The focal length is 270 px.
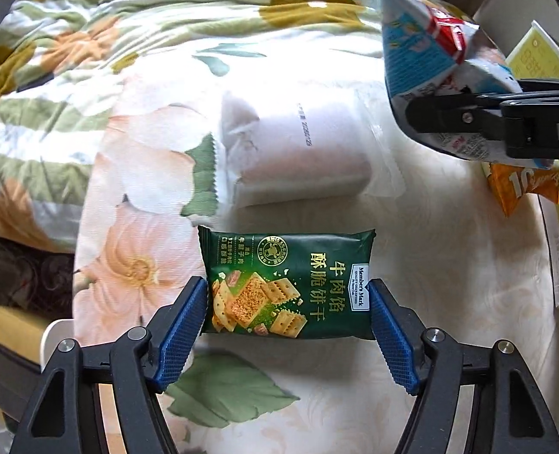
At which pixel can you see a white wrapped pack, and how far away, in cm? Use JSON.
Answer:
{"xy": [296, 157], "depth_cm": 12.6}

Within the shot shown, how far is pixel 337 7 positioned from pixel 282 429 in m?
0.773

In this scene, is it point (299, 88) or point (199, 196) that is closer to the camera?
point (199, 196)

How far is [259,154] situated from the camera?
124 mm

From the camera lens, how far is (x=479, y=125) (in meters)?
0.089

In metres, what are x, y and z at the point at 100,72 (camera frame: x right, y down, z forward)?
(-0.396, -0.329, 0.407)

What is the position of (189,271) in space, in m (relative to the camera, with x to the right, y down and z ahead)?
(-0.048, 0.024, 0.135)

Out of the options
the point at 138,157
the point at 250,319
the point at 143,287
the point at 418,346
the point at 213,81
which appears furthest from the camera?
the point at 213,81

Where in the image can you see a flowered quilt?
(72,58)

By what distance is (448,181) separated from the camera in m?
0.170

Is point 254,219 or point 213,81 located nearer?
point 254,219

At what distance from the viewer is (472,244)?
0.157 metres

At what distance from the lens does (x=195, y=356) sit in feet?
0.404

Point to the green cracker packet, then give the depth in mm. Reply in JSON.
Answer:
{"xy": [288, 286], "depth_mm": 111}

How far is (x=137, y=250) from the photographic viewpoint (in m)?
0.135

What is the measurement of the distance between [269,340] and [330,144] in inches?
4.18

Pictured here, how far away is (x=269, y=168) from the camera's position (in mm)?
125

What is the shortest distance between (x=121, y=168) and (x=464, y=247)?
0.239 meters

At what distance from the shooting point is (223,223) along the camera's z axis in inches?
5.68

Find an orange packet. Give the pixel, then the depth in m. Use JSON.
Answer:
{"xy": [512, 187], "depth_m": 0.138}

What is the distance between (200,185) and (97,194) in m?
0.071

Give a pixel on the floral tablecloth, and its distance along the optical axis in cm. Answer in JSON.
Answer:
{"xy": [438, 260], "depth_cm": 15.0}
